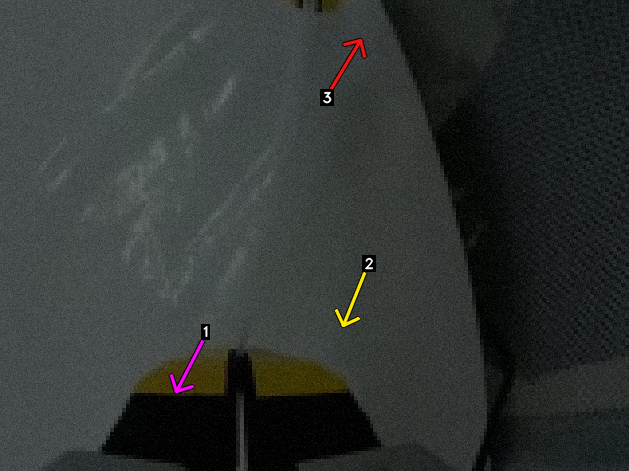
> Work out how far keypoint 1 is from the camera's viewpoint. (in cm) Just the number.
8.5
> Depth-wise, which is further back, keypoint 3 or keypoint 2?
keypoint 3
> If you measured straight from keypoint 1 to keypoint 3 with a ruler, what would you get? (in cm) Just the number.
25.4
